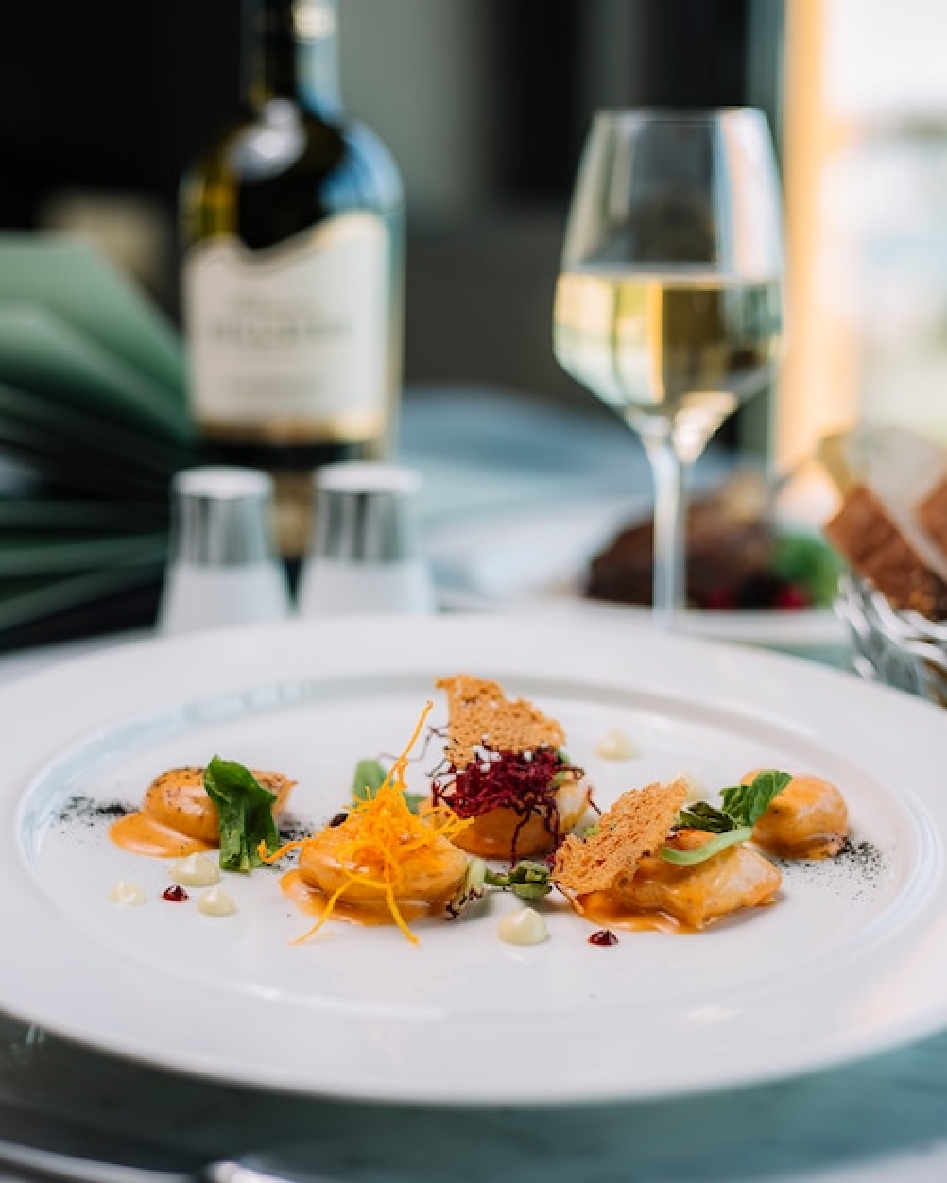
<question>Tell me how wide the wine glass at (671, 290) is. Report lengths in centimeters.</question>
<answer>Roughly 8.5 centimeters.</answer>
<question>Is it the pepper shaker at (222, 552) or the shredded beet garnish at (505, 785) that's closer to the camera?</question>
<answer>The shredded beet garnish.</answer>
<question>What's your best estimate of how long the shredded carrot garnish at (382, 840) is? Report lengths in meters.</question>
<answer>Roughly 0.074 meters.</answer>
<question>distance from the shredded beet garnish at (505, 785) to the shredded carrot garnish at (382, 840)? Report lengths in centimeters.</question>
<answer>Roughly 5.2 centimeters.</answer>
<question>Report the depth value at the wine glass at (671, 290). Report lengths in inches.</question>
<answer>Roughly 37.5 inches.</answer>
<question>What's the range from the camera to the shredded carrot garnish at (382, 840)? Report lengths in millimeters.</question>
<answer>Roughly 679 millimeters.</answer>
